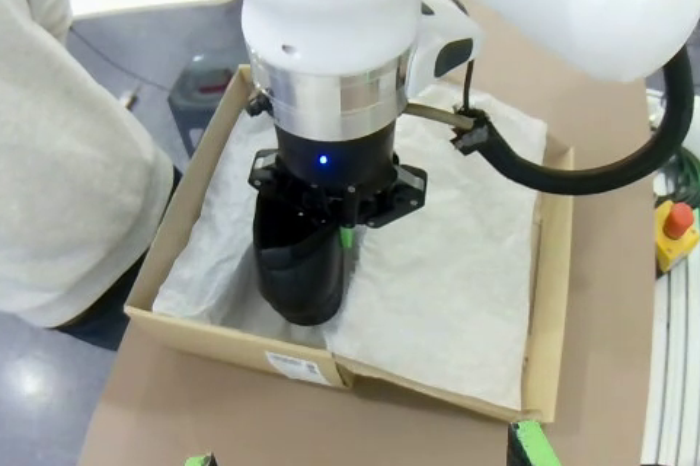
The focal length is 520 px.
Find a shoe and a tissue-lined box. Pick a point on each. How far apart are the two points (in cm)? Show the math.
Shoe: pixel (299, 248), depth ≈ 37.9 cm
Tissue-lined box: pixel (299, 361), depth ≈ 47.8 cm
Gap across the image ≈ 9.6 cm
Depth gap = 47.8 - 37.9 = 9.9 cm
Total distance = √(gap across the image² + depth gap²) = √(9.6² + 9.9²) = 13.8 cm
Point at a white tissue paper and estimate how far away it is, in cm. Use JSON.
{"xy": [434, 313], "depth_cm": 49.6}
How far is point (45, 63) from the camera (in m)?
0.485
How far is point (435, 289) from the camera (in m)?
0.504
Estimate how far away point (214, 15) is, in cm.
221.9
